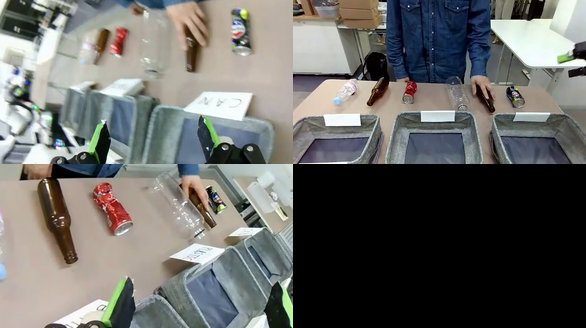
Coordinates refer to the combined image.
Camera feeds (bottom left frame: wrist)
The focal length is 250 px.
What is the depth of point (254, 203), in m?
2.014
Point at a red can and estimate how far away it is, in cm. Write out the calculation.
Position in the image: (112, 208)
Opposite edges: (99, 184), (125, 232)
Span in pixels = sqrt((125 - 99)^2 + (232 - 184)^2) = 55 px
Actual span: about 13.7 cm
Distance = focal length * actual span / span in pixels = 250 * 13.7 / 55 = 62.3 cm
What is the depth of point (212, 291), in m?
0.704
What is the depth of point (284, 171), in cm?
335.8
